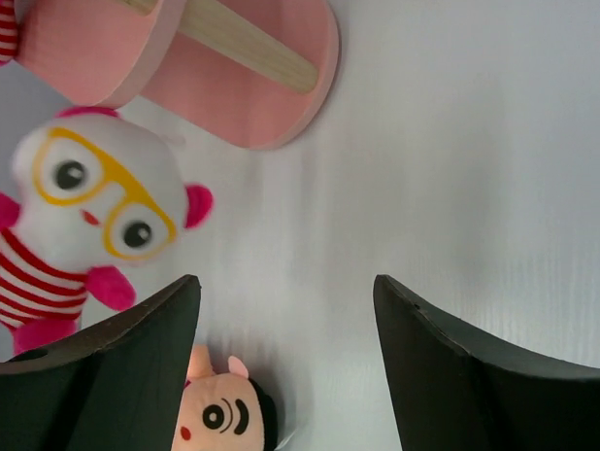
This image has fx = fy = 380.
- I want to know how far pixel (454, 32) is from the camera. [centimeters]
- 31 centimeters.
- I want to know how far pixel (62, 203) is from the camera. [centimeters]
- 23 centimeters.
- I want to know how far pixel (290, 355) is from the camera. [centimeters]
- 39 centimeters.
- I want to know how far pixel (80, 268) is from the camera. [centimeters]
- 25 centimeters.
